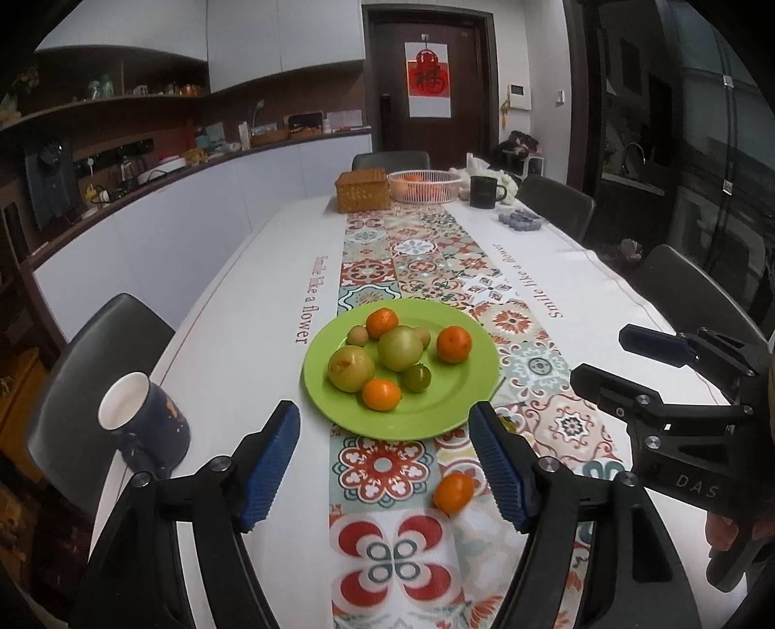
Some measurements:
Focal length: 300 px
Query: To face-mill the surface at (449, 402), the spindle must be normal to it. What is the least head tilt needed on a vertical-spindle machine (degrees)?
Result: 21 deg
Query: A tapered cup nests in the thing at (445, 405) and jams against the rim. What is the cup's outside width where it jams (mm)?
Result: 198mm
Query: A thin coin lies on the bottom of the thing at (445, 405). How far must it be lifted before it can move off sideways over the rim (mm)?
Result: 16mm
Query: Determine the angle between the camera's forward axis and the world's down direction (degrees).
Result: 54 deg
